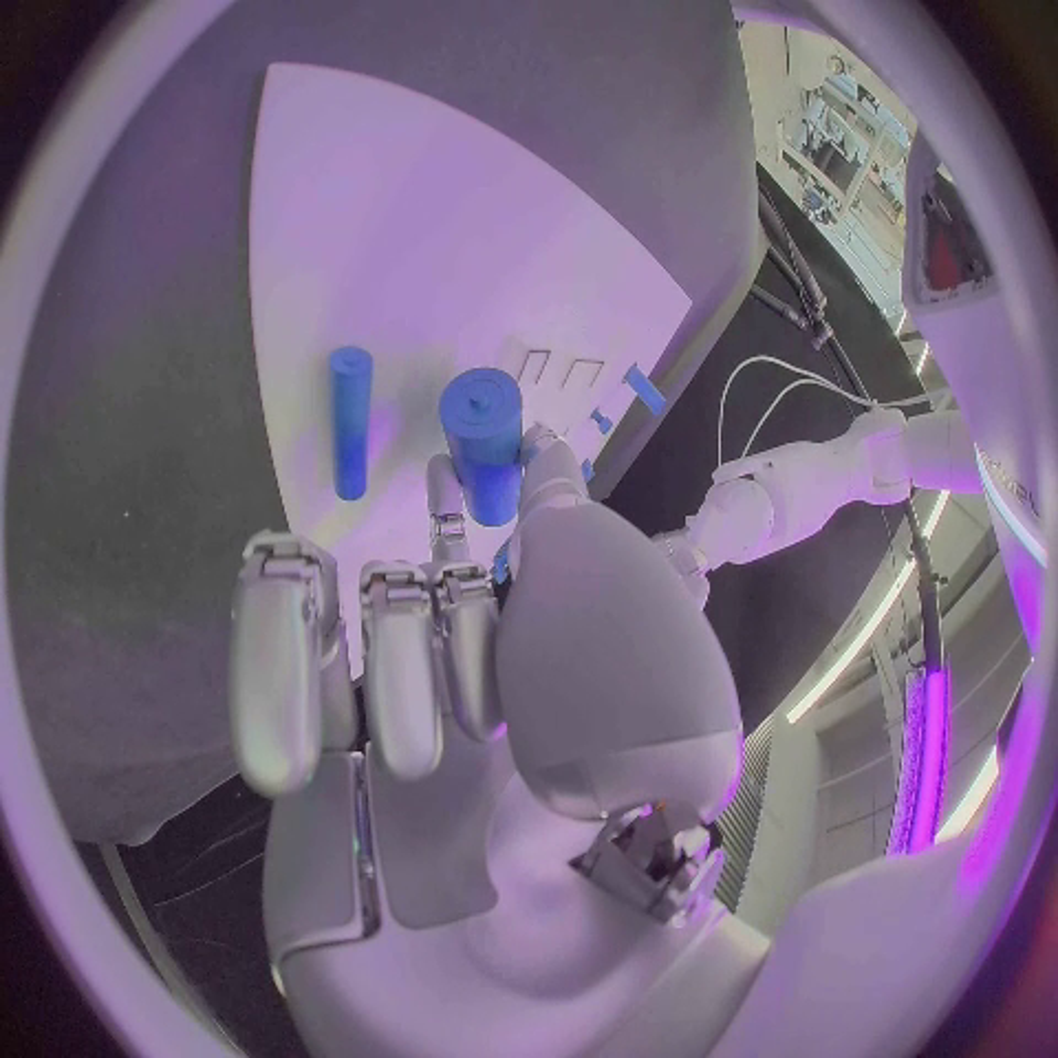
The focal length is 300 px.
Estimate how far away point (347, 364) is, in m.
0.077
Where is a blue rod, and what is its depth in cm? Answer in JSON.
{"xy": [351, 417], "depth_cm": 8.5}
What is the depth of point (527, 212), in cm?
9.2
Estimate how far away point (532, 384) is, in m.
0.172
